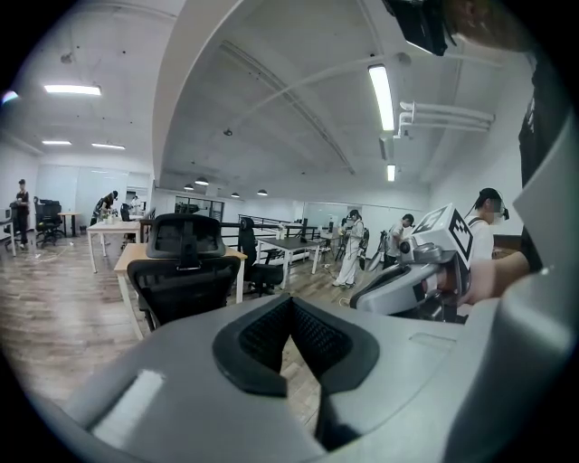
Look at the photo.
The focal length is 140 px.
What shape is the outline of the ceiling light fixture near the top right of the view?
It's a long, narrow rectangular strip.

does the point at [264, 136] sit further than 7 meters away from the lens
Answer yes or no.
No

Please compute the straight-line distance between the point at [246, 181] and the chair at [181, 271].
6.58 meters

What's the camera depth reading for the chair at [181, 271]?
0.47 meters

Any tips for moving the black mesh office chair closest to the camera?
Hold it firmly by the backrest frame and pull it straight back from the table, checking that nobody is behind it.

How far does the point at [353, 174] lie from the point of view of this shot?
5.04 meters

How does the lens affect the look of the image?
It's a wide fisheye view, with curved distortion and dark vignetted corners.

